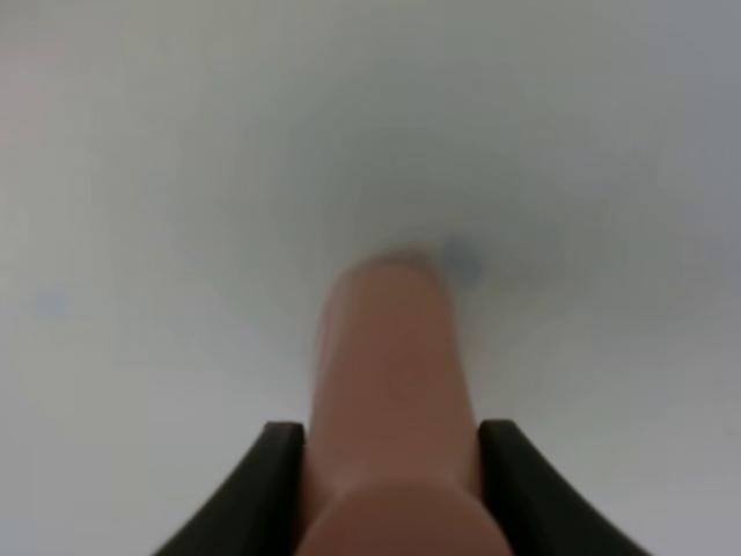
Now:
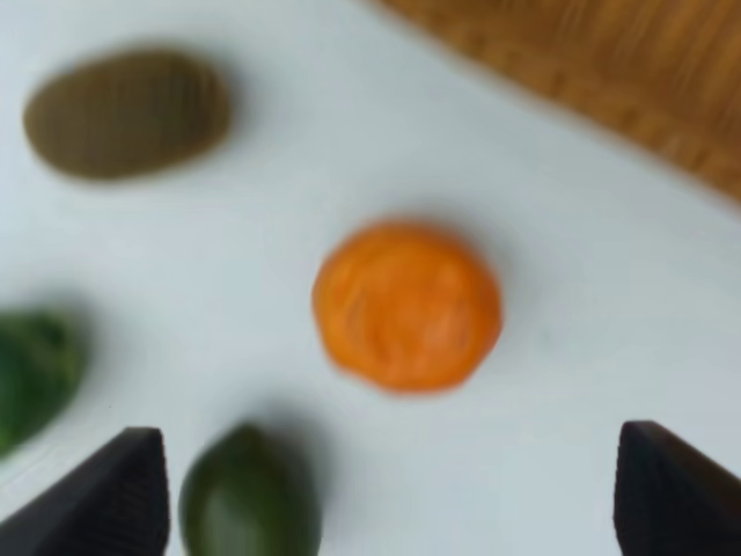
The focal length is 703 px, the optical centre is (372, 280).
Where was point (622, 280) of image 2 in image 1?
out of view
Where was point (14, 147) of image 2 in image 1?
out of view
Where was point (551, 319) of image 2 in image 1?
out of view
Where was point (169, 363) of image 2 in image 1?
out of view
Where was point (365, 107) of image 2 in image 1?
out of view
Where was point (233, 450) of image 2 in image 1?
out of view
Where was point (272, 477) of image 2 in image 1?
out of view
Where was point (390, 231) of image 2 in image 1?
out of view
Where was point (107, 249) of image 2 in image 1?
out of view
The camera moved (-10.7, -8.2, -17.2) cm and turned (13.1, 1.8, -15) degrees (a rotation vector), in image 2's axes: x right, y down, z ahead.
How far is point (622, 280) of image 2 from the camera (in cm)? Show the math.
Match in image 1: out of view, so can't triangulate
Depth ≈ 31.2 cm
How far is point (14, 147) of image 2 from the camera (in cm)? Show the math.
Match in image 1: out of view, so can't triangulate
Depth ≈ 30.4 cm
